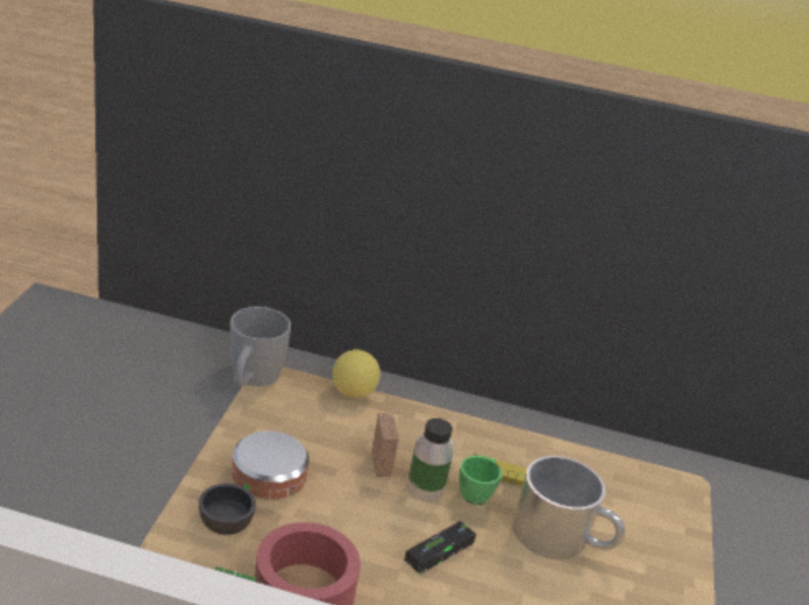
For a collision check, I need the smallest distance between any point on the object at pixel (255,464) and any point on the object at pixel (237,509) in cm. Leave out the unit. 1.1
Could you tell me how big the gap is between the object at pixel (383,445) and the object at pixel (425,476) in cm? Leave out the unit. 1.9
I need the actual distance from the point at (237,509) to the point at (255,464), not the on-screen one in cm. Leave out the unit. 5.2
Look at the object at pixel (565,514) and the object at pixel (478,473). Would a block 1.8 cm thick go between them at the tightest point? Yes.
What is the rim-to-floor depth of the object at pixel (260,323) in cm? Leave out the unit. 7.3
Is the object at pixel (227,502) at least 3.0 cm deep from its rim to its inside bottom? No.
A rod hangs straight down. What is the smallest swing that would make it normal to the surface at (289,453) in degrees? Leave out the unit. 0
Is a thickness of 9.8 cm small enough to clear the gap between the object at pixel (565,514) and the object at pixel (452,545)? No.
